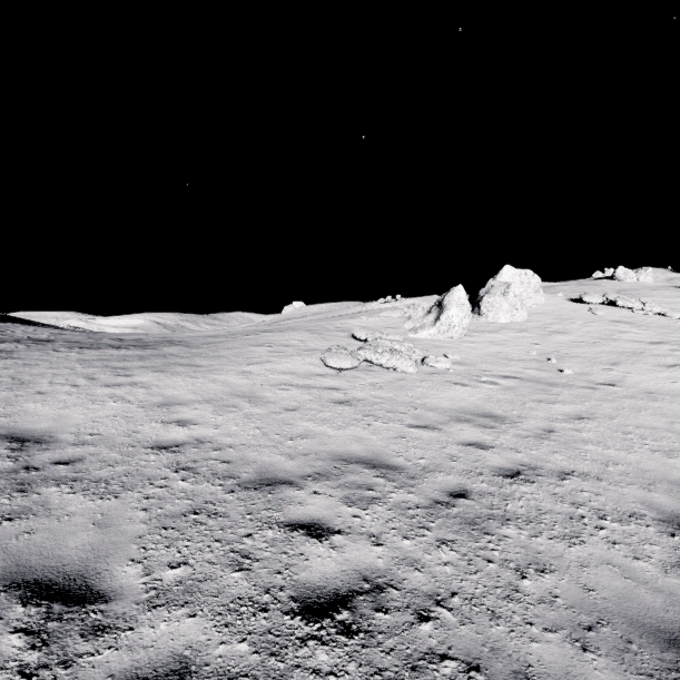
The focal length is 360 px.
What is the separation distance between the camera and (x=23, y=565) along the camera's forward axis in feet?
10.8

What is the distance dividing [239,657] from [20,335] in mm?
23048

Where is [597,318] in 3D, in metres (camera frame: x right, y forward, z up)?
(13.37, 18.48, 1.05)

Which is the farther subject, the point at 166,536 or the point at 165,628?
the point at 166,536

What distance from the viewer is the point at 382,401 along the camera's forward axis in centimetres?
923

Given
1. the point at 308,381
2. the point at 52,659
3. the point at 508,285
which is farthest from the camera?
the point at 508,285

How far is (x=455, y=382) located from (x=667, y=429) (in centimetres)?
498

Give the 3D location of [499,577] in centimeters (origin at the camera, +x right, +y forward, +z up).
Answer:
(166, 366, -248)

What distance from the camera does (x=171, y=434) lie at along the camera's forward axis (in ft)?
21.6

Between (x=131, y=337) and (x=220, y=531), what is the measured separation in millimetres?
20887

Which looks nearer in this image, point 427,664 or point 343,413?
point 427,664

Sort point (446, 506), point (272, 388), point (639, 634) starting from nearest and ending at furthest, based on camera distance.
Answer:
1. point (639, 634)
2. point (446, 506)
3. point (272, 388)

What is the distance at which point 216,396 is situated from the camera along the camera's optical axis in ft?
28.6

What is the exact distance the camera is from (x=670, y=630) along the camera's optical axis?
3160 millimetres

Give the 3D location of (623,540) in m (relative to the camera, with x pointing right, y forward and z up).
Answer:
(3.59, 4.44, -2.55)

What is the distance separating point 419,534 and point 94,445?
5.39 meters

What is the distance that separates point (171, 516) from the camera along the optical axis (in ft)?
13.7

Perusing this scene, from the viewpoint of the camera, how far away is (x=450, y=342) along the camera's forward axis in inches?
641

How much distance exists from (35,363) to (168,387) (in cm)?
582

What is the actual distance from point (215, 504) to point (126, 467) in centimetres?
180

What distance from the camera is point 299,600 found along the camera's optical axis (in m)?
3.16

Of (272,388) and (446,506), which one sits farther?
(272,388)

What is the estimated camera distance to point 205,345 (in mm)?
15447
